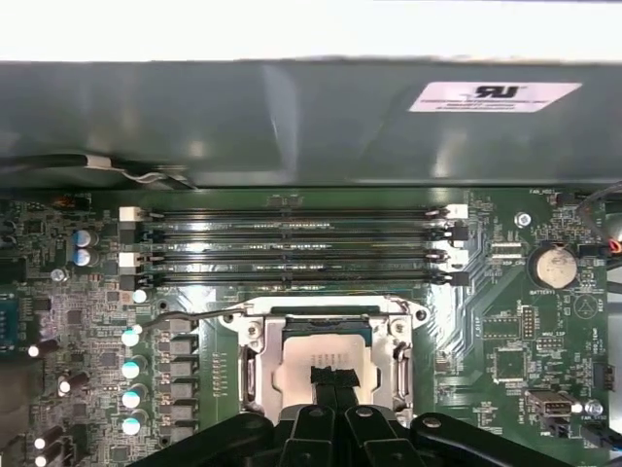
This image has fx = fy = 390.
Before I do anything, I need to know how wide the round silver coin battery is. About 2.0 cm.
How far does the green motherboard lie from the point of view of this shot? About 19.2 cm.
Quick one: depth of the small flat square cpu? About 18.2 cm.
